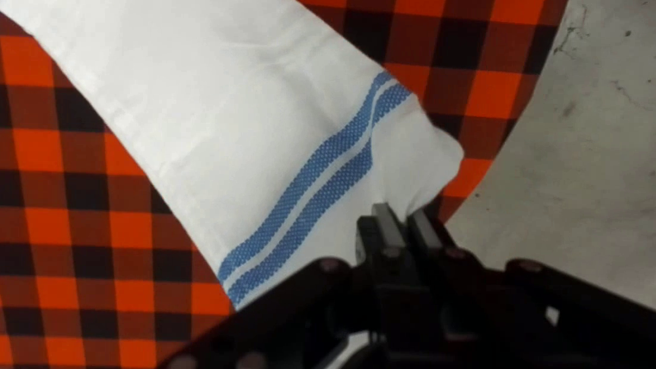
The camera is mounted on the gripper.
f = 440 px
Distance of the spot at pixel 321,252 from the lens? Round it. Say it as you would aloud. nineteen centimetres
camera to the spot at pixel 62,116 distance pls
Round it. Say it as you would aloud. thirty-nine centimetres
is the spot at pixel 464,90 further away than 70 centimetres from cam no
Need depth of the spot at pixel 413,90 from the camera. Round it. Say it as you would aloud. thirty-nine centimetres
